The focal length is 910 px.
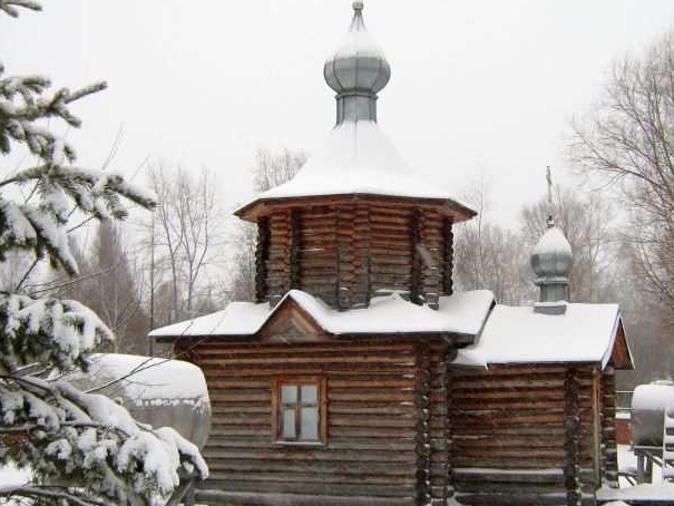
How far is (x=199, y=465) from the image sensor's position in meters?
6.30

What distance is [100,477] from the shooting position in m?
5.56

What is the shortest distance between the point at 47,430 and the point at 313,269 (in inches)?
484

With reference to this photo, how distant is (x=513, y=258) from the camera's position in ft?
187

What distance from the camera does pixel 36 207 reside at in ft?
19.2

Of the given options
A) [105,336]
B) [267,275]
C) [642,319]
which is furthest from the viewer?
[642,319]

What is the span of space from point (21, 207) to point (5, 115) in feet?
2.00

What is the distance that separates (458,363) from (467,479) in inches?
87.7

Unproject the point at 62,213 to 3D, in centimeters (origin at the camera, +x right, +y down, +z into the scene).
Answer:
(-173, -25, 583)

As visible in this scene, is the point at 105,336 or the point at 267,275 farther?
the point at 267,275

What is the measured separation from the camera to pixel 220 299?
42.8 meters

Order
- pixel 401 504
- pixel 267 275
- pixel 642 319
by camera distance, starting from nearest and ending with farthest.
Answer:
1. pixel 401 504
2. pixel 267 275
3. pixel 642 319

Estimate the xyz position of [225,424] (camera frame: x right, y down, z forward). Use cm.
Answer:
(-208, 321, 1719)

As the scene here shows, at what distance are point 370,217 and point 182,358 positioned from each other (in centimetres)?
457

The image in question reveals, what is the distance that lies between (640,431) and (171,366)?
44.1 ft

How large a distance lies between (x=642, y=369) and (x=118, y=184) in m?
54.4

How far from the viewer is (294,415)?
16.9 meters

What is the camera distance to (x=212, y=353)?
17.5 meters

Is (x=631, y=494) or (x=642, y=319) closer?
(x=631, y=494)

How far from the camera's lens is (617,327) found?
19455mm

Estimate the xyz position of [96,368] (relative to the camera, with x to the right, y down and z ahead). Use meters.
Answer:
(-2.89, 1.39, 11.07)

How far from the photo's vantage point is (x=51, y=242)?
582 cm

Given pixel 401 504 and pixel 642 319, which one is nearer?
pixel 401 504
